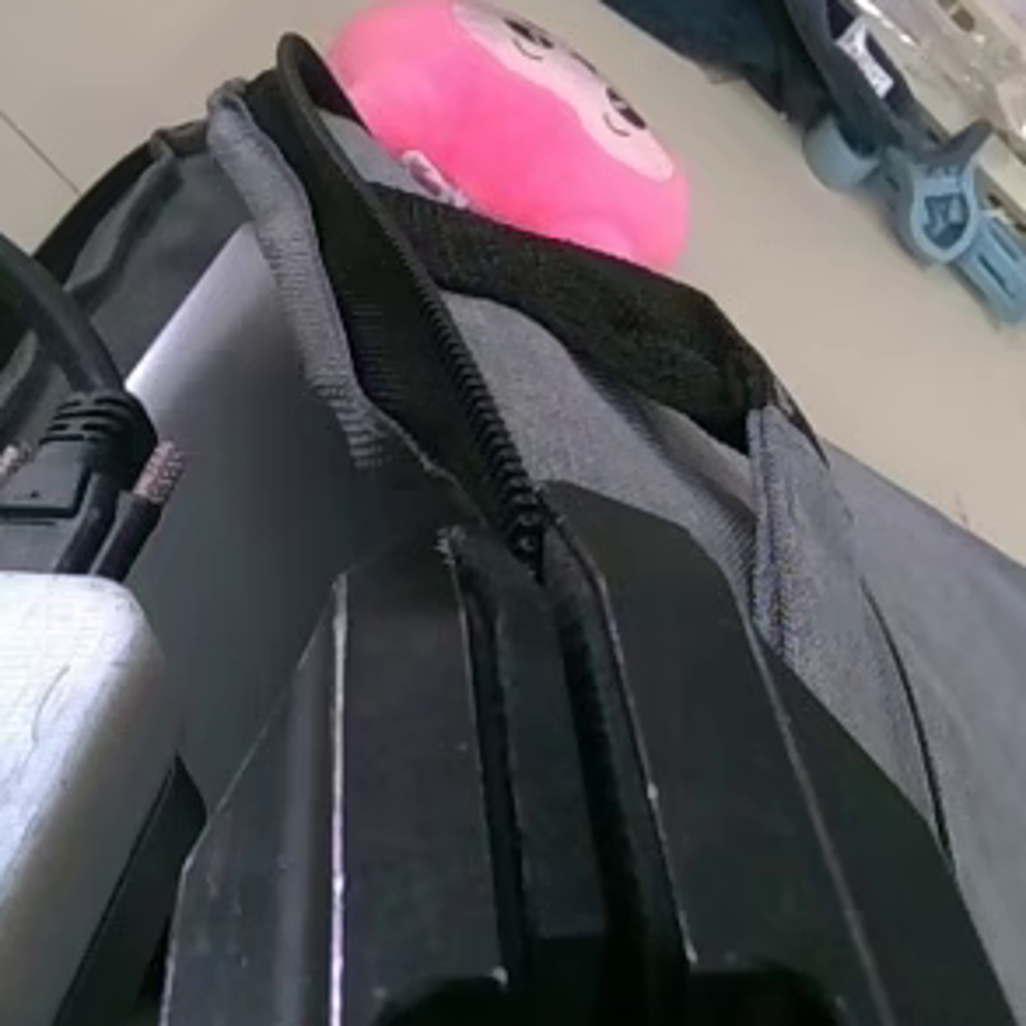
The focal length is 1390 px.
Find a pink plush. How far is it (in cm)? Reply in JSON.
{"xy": [498, 113], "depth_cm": 31.9}
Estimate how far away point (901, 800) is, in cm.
6.6
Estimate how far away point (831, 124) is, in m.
0.472
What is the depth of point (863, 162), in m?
0.474
